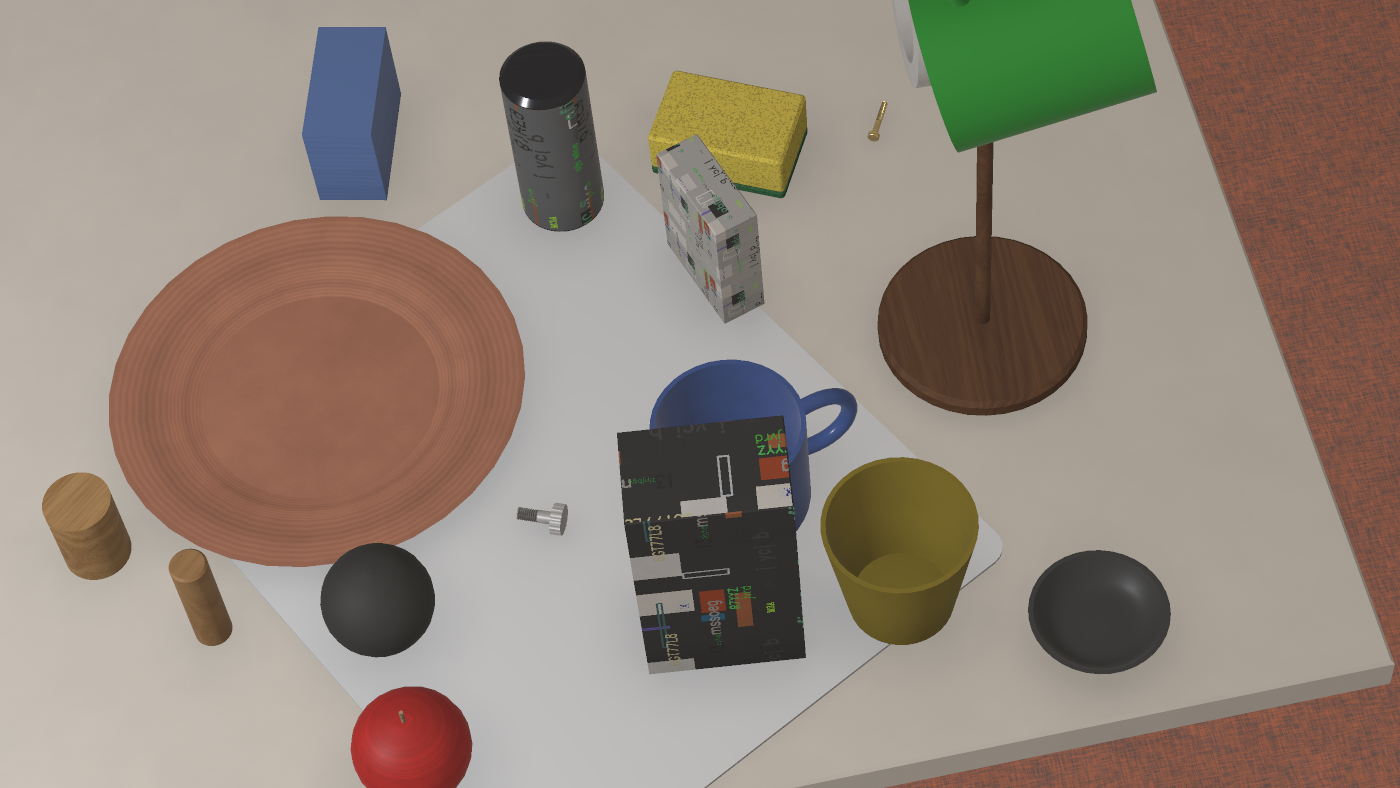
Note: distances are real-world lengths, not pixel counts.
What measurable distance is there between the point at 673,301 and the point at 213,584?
35.1 cm

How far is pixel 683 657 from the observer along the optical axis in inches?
71.76

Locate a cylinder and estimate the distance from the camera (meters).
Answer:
(87,526), 1.853 meters

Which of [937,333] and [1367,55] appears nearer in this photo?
[937,333]

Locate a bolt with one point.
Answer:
(874, 132)

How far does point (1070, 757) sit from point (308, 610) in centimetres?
98.7

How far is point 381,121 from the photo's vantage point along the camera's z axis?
2.021m

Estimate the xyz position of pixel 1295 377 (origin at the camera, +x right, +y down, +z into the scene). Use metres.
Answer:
(0.543, -0.015, 2.870)

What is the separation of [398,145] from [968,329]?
40.4cm

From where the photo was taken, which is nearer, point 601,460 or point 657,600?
point 657,600

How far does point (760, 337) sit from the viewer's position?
1.962 m

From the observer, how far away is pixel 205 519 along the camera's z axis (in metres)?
1.900

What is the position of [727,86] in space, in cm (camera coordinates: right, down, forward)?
(1.8, -19.8, 202.7)

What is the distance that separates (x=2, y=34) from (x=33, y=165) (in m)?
0.119

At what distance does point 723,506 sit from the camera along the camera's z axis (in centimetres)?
169.6

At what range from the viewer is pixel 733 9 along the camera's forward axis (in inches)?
83.13

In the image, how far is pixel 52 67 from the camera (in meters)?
2.123

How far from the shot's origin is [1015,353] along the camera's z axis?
1929mm
